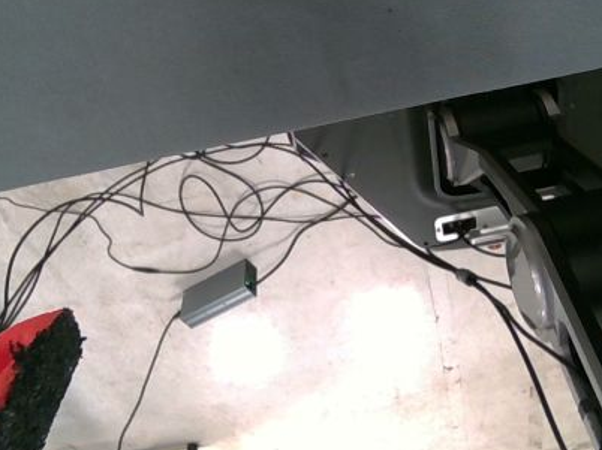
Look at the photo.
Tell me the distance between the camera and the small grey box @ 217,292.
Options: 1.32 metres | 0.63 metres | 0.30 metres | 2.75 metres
1.32 metres
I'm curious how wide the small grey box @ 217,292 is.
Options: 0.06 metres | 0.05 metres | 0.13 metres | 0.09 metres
0.09 metres
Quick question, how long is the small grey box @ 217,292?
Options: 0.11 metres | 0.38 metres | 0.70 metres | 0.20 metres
0.20 metres
